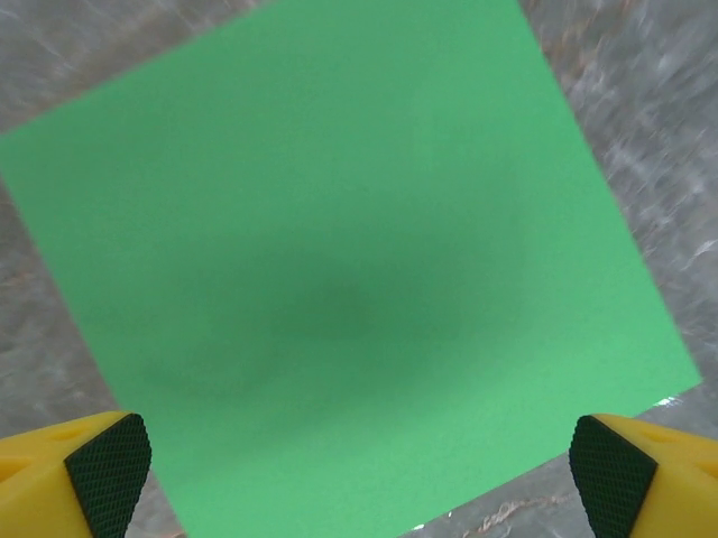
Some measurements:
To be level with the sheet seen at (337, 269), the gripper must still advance 0.071 m.
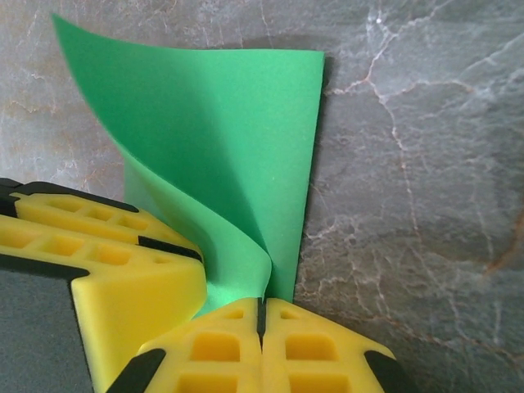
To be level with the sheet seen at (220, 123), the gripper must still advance 0.022 m.
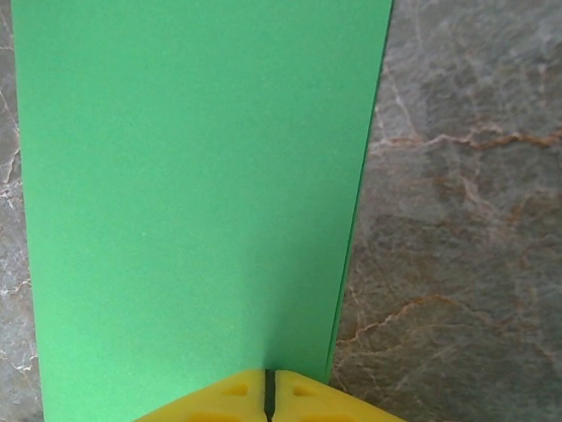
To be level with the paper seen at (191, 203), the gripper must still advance 0.015 m.
